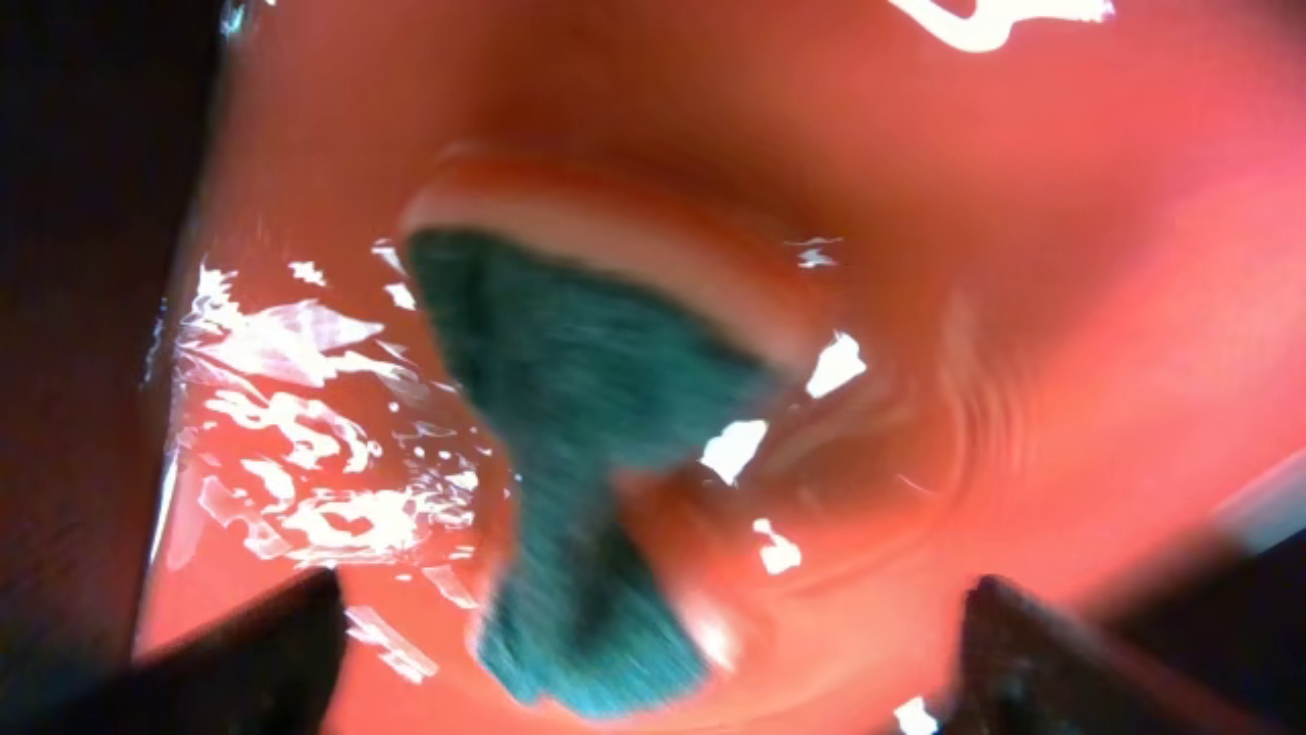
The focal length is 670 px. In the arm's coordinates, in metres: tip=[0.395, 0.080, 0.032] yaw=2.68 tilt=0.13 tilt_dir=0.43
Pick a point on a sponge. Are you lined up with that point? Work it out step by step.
Sponge: at (596, 629)
Spot straight below the gripper: (667, 460)
Gap right in the image ≈ -0.010 m
Gap up in the image ≈ -0.018 m
Image right, in the arm's axes = (cos(yaw), sin(yaw)) = (cos(2.68), sin(2.68)) = (-0.895, 0.445)
Image up, in the arm's axes = (-sin(yaw), cos(yaw)) = (-0.445, -0.895)
Move = gap right × image right + gap up × image up = -0.010 × (-0.895, 0.445) + (-0.018) × (-0.445, -0.895) = (0.017, 0.012) m
New position = tip + move = (0.395, 0.080) + (0.017, 0.012) = (0.412, 0.092) m
Distance to move = √(0.017² + 0.012²) = 0.021 m
Lined up (within 0.02 m)? 0.021 ≥ 0.02, so no
